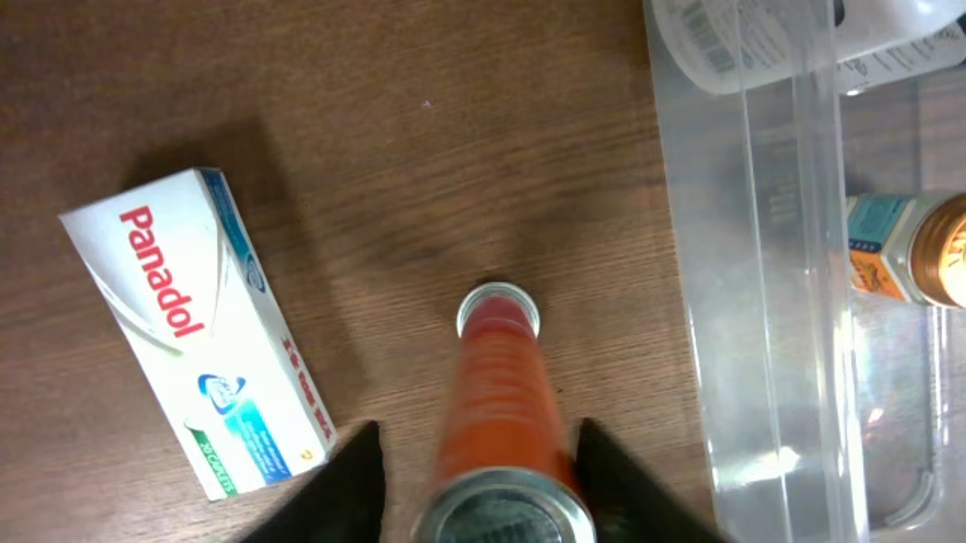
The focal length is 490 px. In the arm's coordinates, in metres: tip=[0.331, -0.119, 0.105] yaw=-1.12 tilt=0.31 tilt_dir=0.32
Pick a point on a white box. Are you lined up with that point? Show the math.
White box: pixel (162, 243)
Where the gripper would land: (479, 445)
Gap right in the image ≈ -0.110 m
Gap up in the image ≈ 0.030 m
Image right, in the arm's axes = (cos(yaw), sin(yaw)) = (cos(-1.12), sin(-1.12)) = (0.436, -0.900)
Image up, in the arm's axes = (-sin(yaw), cos(yaw)) = (0.900, 0.436)
Move = gap right × image right + gap up × image up = -0.110 × (0.436, -0.900) + 0.030 × (0.900, 0.436) = (-0.021, 0.112) m
Goal = tip + move = (0.331, -0.119) + (-0.021, 0.112) = (0.310, -0.007) m
Distance to move = √((-0.021)² + 0.112²) = 0.114 m
Lined up (within 0.02 m)? 0.114 ≥ 0.02, so no
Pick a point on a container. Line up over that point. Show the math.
Container: pixel (830, 362)
Where the gripper would land: (479, 445)
Gap right in the image ≈ 0.084 m
Gap up in the image ≈ 0.009 m
Image right, in the arm's axes = (cos(yaw), sin(yaw)) = (cos(-1.12), sin(-1.12)) = (0.436, -0.900)
Image up, in the arm's axes = (-sin(yaw), cos(yaw)) = (0.900, 0.436)
Move = gap right × image right + gap up × image up = 0.084 × (0.436, -0.900) + 0.009 × (0.900, 0.436) = (0.045, -0.072) m
Goal = tip + move = (0.331, -0.119) + (0.045, -0.072) = (0.376, -0.191) m
Distance to move = √(0.045² + (-0.072)²) = 0.085 m
Lined up before the move (within 0.02 m)? 0.085 ≥ 0.02, so no
